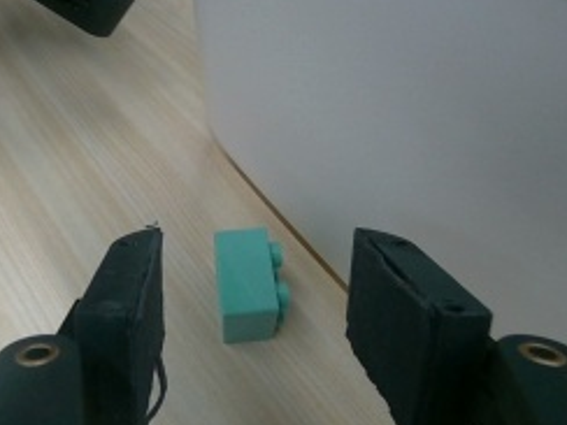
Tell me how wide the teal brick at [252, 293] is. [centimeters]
approximately 2.0 centimeters

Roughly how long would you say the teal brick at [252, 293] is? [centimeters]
approximately 4.0 centimeters

